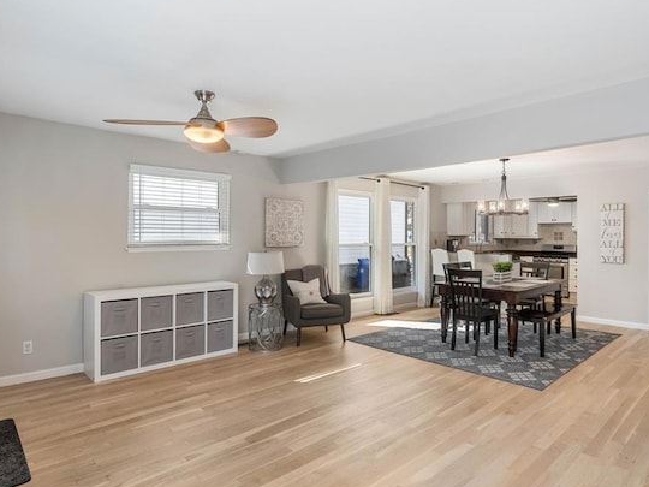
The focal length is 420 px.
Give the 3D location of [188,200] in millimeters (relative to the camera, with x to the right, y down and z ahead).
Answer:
(-1633, -520, 4991)

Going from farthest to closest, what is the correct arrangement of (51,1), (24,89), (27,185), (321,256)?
(321,256) > (27,185) > (24,89) > (51,1)

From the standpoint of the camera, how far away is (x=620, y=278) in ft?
20.4

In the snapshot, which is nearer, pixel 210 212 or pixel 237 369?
pixel 237 369

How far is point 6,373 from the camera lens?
152 inches

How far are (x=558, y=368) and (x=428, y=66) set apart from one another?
11.1 ft

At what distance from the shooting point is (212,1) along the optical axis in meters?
1.95

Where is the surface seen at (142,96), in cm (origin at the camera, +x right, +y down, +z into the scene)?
(-144, -116, 329)

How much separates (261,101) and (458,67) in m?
1.54

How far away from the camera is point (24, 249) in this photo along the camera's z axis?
391 cm

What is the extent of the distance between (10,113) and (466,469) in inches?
184

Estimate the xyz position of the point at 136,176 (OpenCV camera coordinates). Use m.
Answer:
(-2.07, -0.74, 4.60)

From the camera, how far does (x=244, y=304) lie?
5502 mm

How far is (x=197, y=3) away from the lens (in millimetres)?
1967

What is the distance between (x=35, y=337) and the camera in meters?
4.00

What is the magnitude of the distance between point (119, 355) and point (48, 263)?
3.66 ft

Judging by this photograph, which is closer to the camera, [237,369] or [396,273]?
[237,369]

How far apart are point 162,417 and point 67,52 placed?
2595mm

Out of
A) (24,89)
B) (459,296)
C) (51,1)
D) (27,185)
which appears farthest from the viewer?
(459,296)

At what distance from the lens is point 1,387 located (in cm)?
380

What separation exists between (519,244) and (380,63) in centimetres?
857

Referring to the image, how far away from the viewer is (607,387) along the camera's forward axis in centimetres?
375
